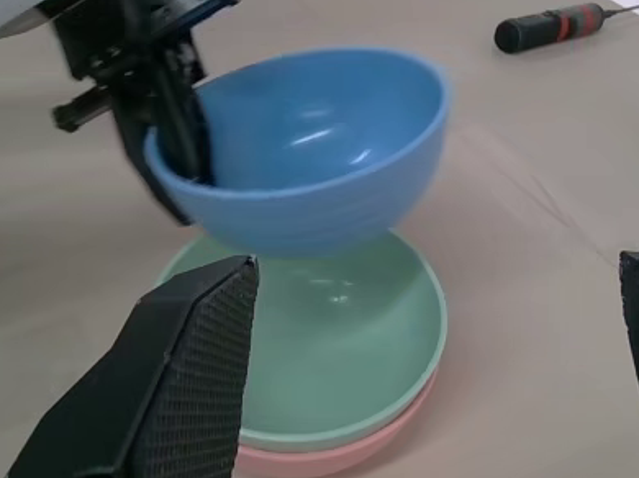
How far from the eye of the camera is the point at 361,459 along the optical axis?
28.1 cm

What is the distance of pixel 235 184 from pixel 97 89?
0.262 ft

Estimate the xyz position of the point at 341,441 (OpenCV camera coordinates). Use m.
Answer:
(0.009, 0.080, 0.258)

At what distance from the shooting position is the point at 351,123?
1.157 ft

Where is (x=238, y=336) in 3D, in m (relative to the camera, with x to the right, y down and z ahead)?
(-0.011, 0.014, 0.094)

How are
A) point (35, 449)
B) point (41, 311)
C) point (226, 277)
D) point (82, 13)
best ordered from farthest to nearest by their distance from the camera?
point (41, 311) → point (82, 13) → point (226, 277) → point (35, 449)

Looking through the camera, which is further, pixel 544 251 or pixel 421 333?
pixel 544 251

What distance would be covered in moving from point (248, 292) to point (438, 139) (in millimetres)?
197

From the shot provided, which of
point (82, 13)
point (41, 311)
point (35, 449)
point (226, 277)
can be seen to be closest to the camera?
point (35, 449)

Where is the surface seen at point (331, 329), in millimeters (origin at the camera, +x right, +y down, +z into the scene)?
(7, 49, 354)

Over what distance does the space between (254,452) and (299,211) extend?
102mm

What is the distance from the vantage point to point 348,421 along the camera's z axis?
30.8 centimetres

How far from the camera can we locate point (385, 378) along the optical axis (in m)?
0.32

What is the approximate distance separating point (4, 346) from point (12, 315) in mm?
21

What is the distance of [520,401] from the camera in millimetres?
337

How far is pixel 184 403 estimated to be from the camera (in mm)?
72

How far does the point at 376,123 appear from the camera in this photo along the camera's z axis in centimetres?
34.6

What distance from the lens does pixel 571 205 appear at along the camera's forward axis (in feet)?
1.51

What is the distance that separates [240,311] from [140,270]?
0.31 meters

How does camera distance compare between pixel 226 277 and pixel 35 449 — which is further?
pixel 226 277

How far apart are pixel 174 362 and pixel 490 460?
0.28m

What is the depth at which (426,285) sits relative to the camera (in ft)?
1.02
